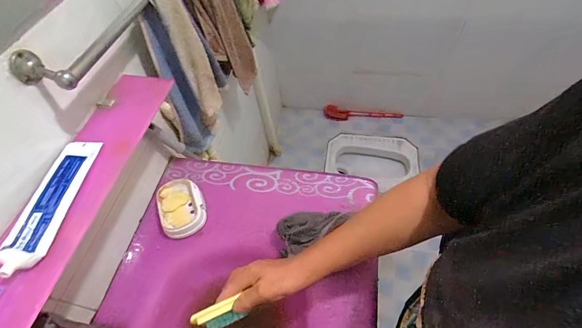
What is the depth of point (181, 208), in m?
0.64
